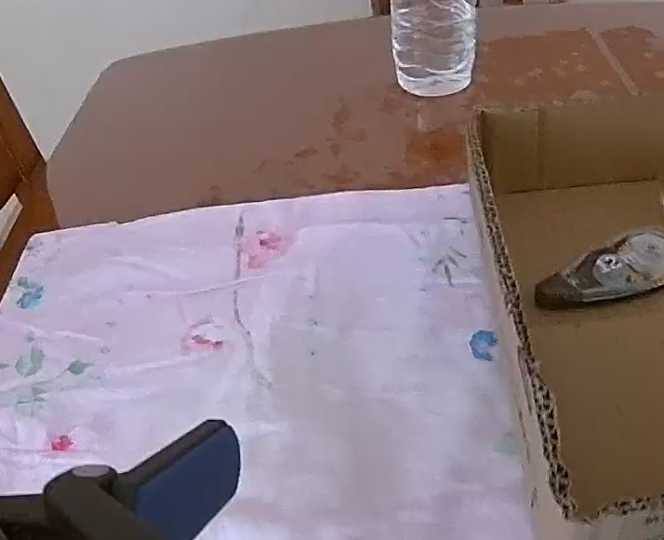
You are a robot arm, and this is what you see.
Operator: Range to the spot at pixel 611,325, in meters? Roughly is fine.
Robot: 0.30 m, roughly.
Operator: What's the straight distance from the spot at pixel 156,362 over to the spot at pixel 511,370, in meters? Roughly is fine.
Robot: 0.18 m or so.
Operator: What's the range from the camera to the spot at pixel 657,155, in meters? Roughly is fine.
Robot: I'd say 0.37 m.
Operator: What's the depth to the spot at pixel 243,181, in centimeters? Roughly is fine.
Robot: I'd say 47 cm.
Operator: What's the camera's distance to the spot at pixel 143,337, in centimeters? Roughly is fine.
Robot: It's roughly 37 cm from the lens.
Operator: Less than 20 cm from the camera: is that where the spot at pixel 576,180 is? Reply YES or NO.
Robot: NO
